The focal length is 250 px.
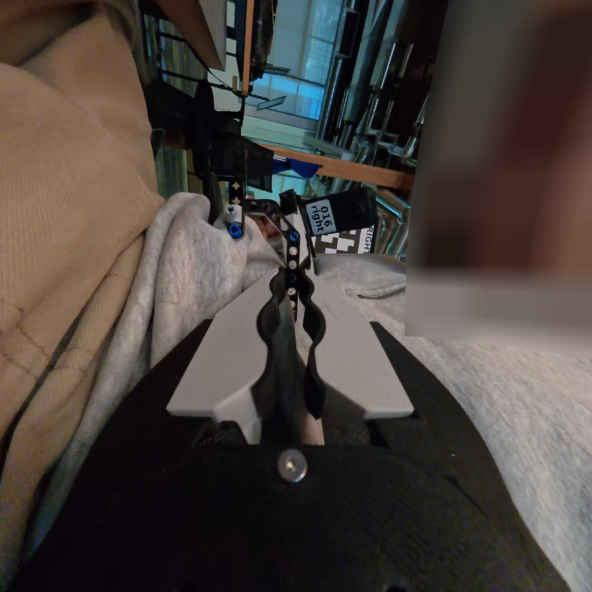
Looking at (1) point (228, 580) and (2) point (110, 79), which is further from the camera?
(2) point (110, 79)

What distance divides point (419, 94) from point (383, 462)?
459.3 cm

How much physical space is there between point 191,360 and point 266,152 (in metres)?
2.67

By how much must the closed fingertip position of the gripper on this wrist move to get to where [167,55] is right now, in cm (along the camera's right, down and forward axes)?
(-133.0, -247.5, 242.0)

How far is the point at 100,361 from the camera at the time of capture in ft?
0.29

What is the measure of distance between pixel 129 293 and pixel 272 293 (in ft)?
0.20

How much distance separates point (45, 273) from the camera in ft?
0.21

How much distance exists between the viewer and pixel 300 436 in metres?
0.11

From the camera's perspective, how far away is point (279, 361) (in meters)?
0.12

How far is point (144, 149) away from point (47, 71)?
0.309 ft

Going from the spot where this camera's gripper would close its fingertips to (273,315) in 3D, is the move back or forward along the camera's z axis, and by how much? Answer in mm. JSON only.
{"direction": "back", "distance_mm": 51}

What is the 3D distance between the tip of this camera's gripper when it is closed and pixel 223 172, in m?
2.27

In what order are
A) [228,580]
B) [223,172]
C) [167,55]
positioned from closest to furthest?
[228,580], [223,172], [167,55]

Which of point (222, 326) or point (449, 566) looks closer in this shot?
point (449, 566)

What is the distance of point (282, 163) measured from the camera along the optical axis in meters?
2.53

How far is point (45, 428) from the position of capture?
0.07 m

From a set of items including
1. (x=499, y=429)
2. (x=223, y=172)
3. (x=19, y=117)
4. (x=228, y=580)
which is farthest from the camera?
(x=223, y=172)

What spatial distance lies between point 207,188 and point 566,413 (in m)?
0.43

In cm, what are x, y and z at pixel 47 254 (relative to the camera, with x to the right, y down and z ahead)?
(-6.5, -1.1, 6.5)

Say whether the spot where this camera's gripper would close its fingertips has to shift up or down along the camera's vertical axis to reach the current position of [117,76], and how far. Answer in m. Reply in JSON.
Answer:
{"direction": "up", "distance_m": 0.113}

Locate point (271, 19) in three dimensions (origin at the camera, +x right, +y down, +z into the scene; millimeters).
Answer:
(-123, -1393, 1251)

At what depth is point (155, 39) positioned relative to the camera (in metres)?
2.17

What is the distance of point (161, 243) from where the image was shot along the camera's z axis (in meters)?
0.12

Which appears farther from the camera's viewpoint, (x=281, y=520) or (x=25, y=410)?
(x=25, y=410)

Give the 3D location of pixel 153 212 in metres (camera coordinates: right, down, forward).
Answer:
(-0.071, -0.042, 0.124)

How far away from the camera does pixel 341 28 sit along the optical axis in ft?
16.11

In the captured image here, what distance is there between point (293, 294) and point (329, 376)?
7.1cm
